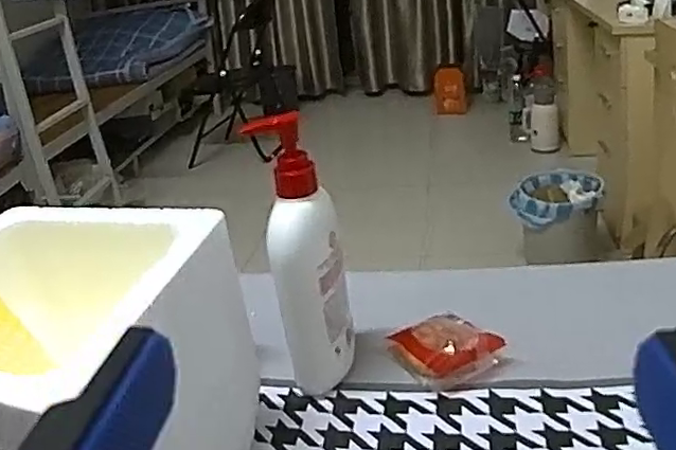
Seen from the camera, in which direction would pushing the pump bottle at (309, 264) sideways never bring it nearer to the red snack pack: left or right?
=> Left.
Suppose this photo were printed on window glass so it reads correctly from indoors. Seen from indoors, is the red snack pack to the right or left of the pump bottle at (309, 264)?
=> Right.
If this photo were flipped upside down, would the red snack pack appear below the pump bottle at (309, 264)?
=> No.
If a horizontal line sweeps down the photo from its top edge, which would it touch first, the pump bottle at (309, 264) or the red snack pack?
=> The pump bottle.
